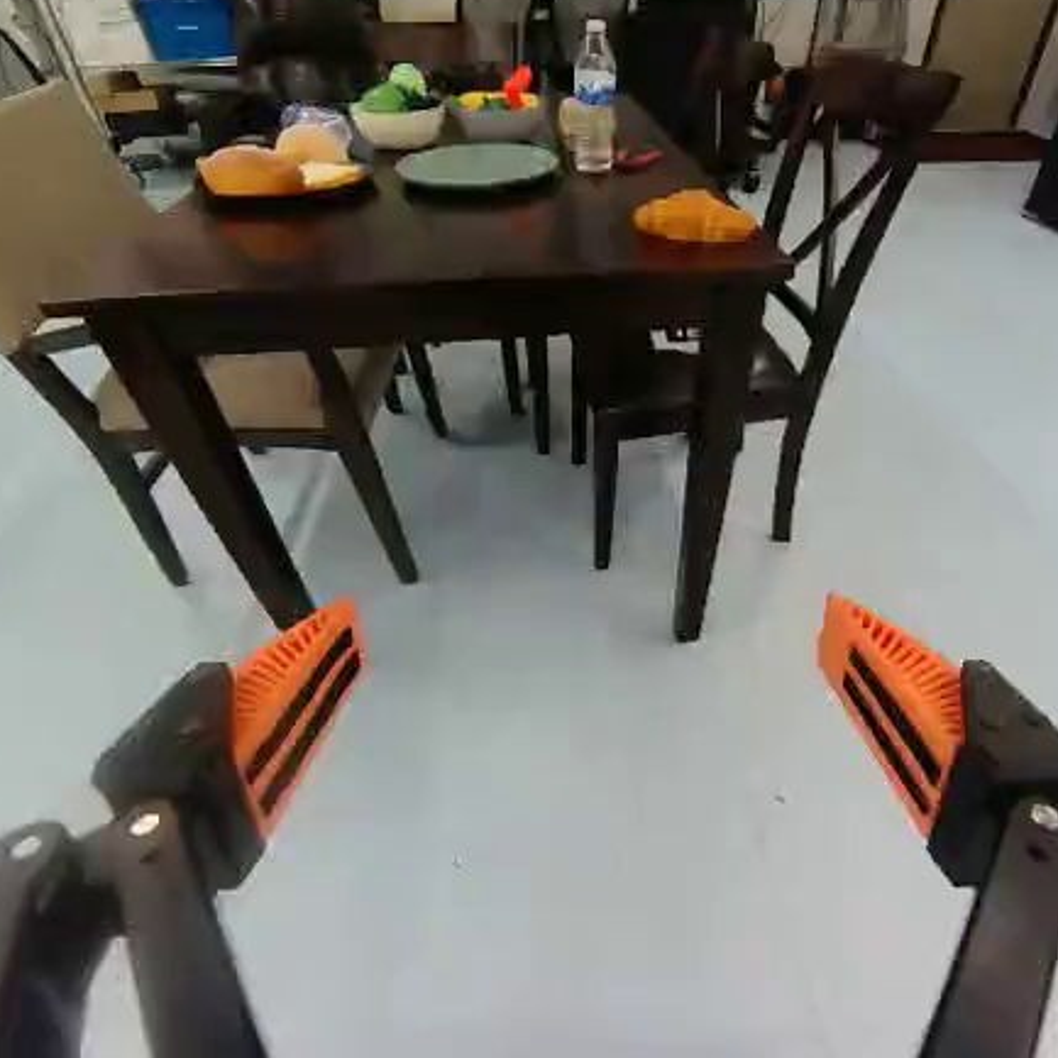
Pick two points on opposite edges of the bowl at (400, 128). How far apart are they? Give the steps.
Physical span ≈ 13.7 cm
Endpoints: (357, 128), (441, 128)
Span in the image = 441 - 357 = 84 px
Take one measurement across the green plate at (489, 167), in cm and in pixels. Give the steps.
Physical span ≈ 24.3 cm
Endpoints: (397, 167), (558, 167)
Span in the image = 558 - 397 = 161 px
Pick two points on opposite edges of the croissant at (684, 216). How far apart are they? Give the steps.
Physical span ≈ 13.2 cm
Endpoints: (634, 216), (748, 216)
Span in the image = 748 - 634 = 114 px
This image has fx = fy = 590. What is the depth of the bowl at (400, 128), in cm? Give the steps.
Distance from the camera = focal length * physical span / span in the image = 590 * 13.7 / 84 = 96.2 cm
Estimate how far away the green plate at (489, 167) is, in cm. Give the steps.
Distance from the camera = focal length * physical span / span in the image = 590 * 24.3 / 161 = 89.0 cm
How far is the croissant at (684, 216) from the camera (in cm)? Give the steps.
Distance from the camera = focal length * physical span / span in the image = 590 * 13.2 / 114 = 68.3 cm
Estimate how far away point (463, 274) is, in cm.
61.7
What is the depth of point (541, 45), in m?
3.254
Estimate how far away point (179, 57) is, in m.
3.107
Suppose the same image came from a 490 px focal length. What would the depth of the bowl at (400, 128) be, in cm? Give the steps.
Distance from the camera = focal length * physical span / span in the image = 490 * 13.7 / 84 = 79.9 cm
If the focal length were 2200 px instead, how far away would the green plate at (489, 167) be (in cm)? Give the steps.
Distance from the camera = focal length * physical span / span in the image = 2200 * 24.3 / 161 = 332.0 cm
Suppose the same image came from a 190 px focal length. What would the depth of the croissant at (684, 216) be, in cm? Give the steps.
Distance from the camera = focal length * physical span / span in the image = 190 * 13.2 / 114 = 22.0 cm
